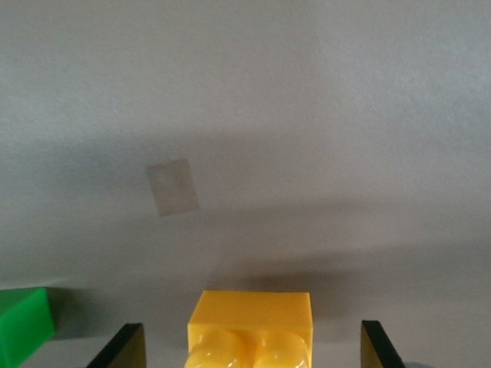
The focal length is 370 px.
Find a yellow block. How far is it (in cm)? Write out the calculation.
Position in the image: (246, 335)
Edge pixels: (188, 344), (311, 347)
Size in the image = √((311 − 188)² + (347 − 344)²) = 123 px
Physical size ≈ 6.2 cm
Distance from the camera = focal length × physical size ÷ size in the image = 370 × 6.2 ÷ 123 = 18.7 cm
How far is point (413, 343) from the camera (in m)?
0.223
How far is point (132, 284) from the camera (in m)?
0.216
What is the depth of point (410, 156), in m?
0.200
